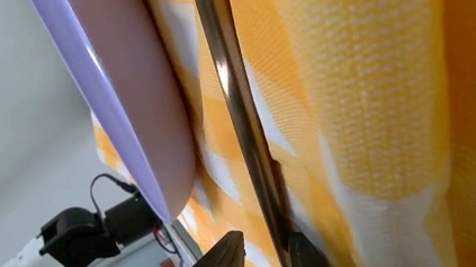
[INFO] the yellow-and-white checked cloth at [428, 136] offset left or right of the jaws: Right: 0.9 inches.
